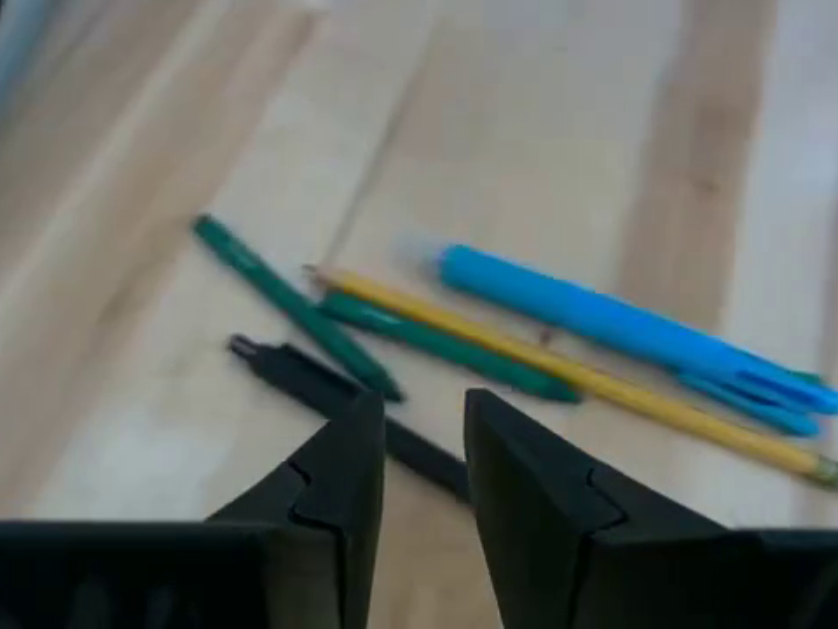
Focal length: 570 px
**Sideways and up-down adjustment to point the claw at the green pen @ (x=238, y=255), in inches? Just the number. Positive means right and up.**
-2.2, 0.5

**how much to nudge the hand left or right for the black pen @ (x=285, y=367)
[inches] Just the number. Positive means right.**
-1.5

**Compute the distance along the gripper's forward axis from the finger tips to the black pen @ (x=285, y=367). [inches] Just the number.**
2.3

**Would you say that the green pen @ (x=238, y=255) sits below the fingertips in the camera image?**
no

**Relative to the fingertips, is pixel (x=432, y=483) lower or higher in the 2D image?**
lower

